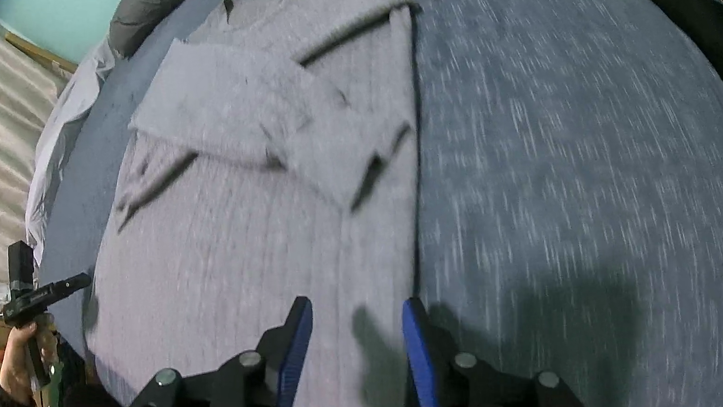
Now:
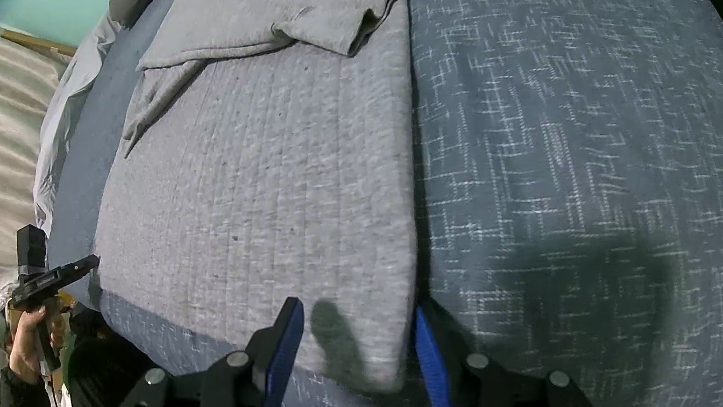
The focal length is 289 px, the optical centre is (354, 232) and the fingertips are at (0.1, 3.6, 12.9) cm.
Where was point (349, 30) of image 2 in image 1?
[352, 179]
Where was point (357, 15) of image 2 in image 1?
[362, 156]
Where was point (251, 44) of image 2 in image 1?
[245, 158]
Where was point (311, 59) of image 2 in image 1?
[309, 202]
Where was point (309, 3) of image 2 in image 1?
[309, 111]
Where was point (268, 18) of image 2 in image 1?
[264, 124]
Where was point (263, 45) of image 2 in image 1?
[257, 162]
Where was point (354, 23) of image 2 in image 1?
[358, 169]
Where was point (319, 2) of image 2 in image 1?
[320, 111]
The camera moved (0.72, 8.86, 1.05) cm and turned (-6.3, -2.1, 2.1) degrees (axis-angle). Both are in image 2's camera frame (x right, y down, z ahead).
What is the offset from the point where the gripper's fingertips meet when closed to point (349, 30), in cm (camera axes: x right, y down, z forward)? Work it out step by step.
In image 1: (352, 179)
Lens distortion: too large to triangulate
Depth by eye: about 16.7 cm
Right of the camera: about -0.4 cm
Down from the camera: about -14.2 cm
From the fingertips = (right, down, depth) - fingertips = (-0.4, -14.2, 16.7) - (0.1, 3.6, 12.9) = (-0.5, -17.8, 3.8) cm
Between the fingers? no
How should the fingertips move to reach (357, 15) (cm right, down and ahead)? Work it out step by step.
In image 1: (362, 156)
Lens distortion: too large to triangulate
Depth by eye: about 16.6 cm
Right of the camera: about 0.2 cm
Down from the camera: about -15.8 cm
From the fingertips = (right, down, depth) - fingertips = (0.2, -15.8, 16.6) - (0.1, 3.6, 12.9) = (0.1, -19.4, 3.7) cm
Between the fingers? no
